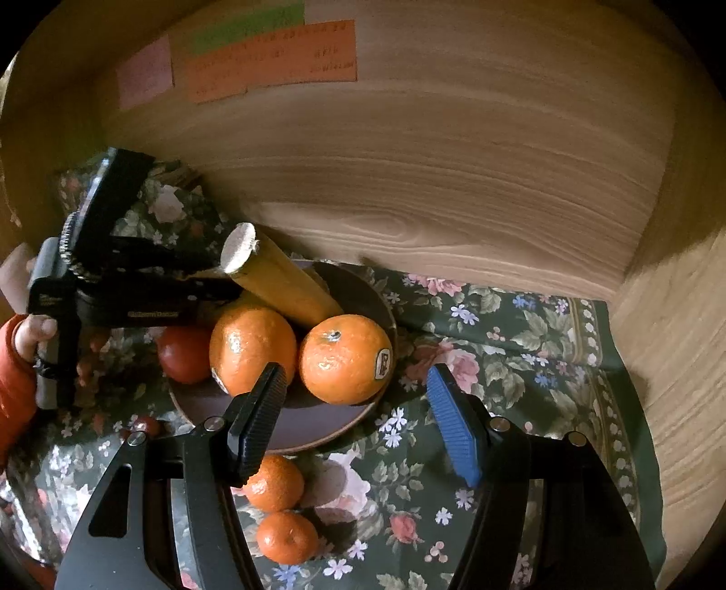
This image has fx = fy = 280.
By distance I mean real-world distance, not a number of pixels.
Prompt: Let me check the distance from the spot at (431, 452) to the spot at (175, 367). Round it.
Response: 18 centimetres.

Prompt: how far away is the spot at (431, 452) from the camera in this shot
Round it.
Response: 16 centimetres.

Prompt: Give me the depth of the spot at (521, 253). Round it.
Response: 25 centimetres.

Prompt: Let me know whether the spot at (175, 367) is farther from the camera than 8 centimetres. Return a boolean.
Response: True

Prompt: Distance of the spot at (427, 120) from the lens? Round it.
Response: 20 centimetres.

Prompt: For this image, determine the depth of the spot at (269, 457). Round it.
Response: 14 centimetres.

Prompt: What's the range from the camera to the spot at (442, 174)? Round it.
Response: 23 centimetres.

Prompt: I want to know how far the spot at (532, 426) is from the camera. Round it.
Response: 17 centimetres.

